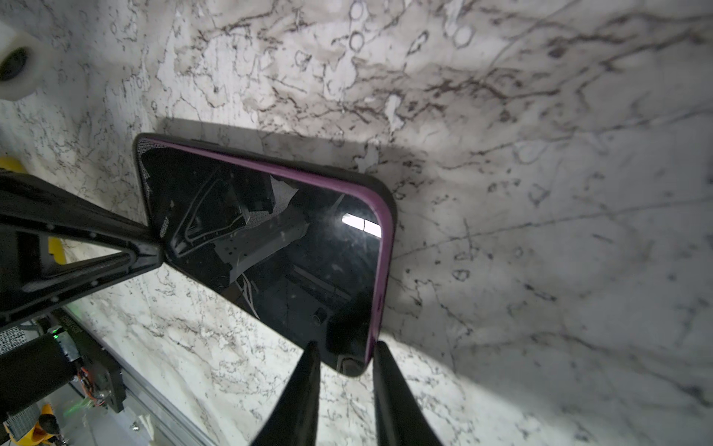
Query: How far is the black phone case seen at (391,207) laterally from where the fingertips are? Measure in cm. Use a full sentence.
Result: The off-center distance of the black phone case seen at (391,207) from the gripper centerline is 1.7 centimeters right.
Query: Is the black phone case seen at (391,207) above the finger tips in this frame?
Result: Yes.
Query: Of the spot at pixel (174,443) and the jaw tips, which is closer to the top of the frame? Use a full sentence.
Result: The jaw tips are closer to the top edge than the spot at pixel (174,443).
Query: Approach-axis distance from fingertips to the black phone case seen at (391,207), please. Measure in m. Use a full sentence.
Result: The black phone case seen at (391,207) lies ahead of the gripper tips, along the gripper axis, by 0.016 meters.
